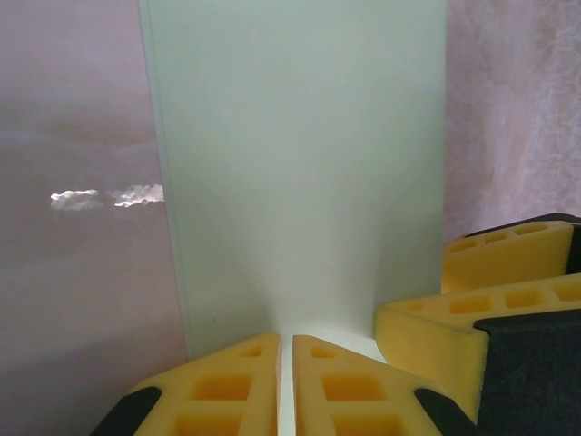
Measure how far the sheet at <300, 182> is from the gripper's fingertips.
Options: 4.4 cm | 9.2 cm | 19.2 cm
4.4 cm
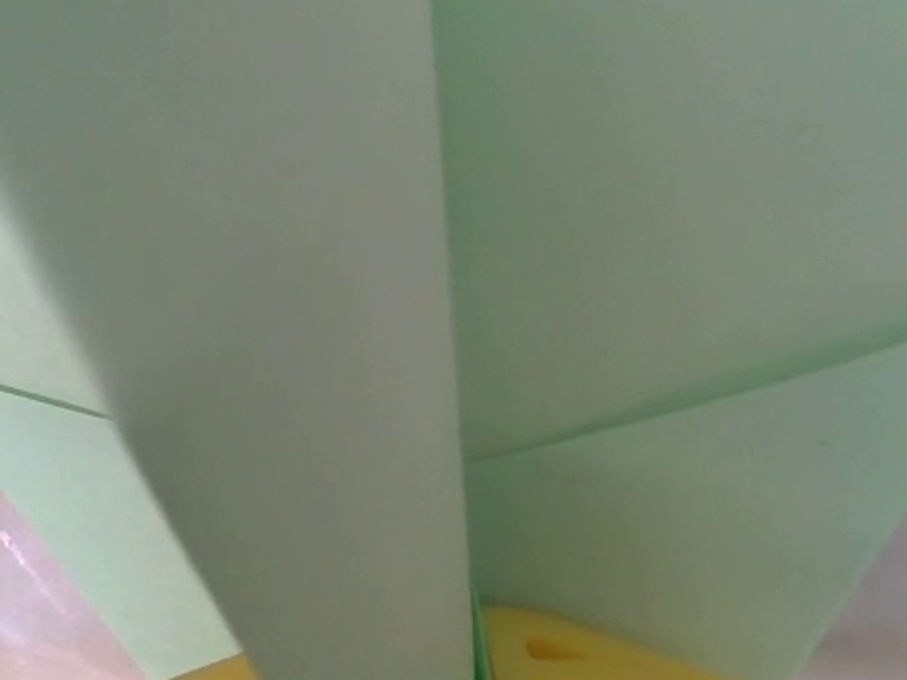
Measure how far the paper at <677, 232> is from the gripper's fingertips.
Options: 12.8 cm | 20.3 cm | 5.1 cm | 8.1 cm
5.1 cm
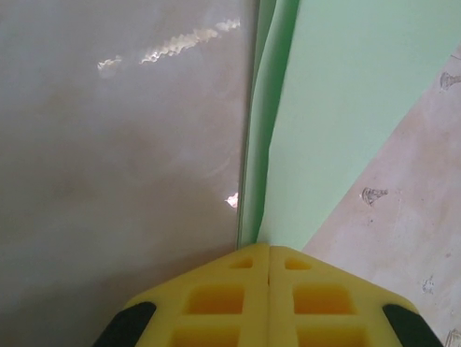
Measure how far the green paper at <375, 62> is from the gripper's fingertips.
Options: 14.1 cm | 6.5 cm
6.5 cm
